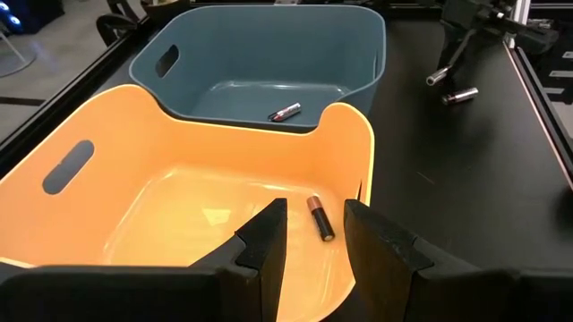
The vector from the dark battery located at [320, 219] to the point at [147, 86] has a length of 265 mm.
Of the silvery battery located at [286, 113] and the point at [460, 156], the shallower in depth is the point at [460, 156].
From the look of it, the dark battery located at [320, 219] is 299 mm from the camera.
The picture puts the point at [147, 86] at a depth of 357 mm.
